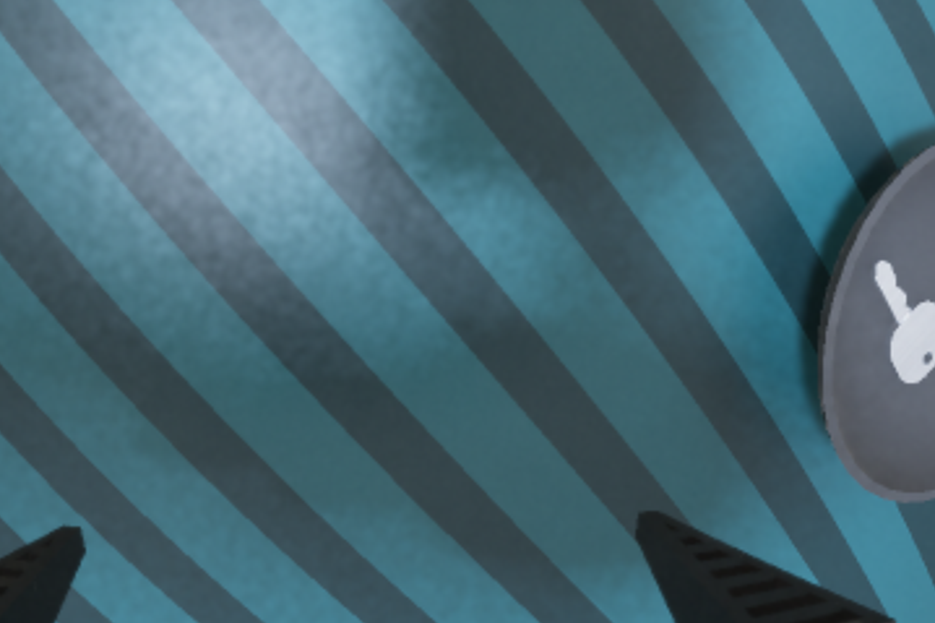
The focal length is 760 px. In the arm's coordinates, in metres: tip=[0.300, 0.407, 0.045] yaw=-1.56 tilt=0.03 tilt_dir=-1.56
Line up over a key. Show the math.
Key: pixel (910, 329)
Spot straight below the gripper: (353, 407)
Gap right in the picture ≈ 0.155 m
Gap up in the picture ≈ 0.012 m
Picture right, in the arm's axes = (cos(yaw), sin(yaw)) = (cos(-1.56), sin(-1.56)) = (0.011, -1.000)
Picture up, in the arm's axes = (-sin(yaw), cos(yaw)) = (1.000, 0.011)
Move = gap right · picture right + gap up · picture up = 0.155 · (0.011, -1.000) + 0.012 · (1.000, 0.011) = (0.014, -0.155) m
Target = tip + move = (0.300, 0.407) + (0.014, -0.155) = (0.314, 0.252) m
Distance to move = √(0.014² + (-0.155)²) = 0.156 m
Lined up before the move (within 0.02 m)? 0.156 ≥ 0.02, so no
